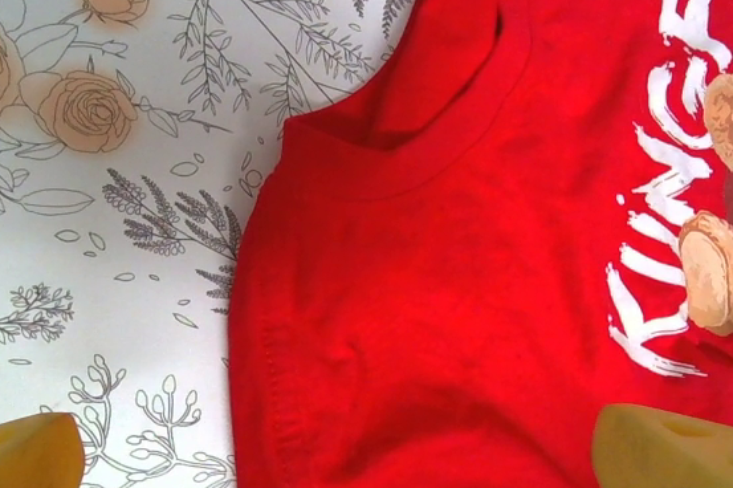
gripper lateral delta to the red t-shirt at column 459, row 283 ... Right by 50mm.
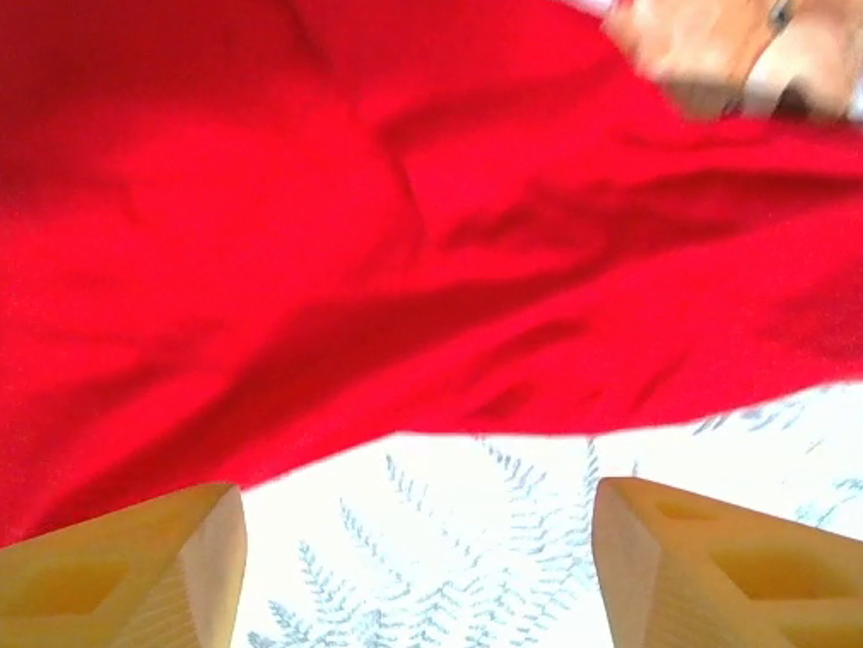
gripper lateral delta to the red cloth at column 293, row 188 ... Left by 35mm.
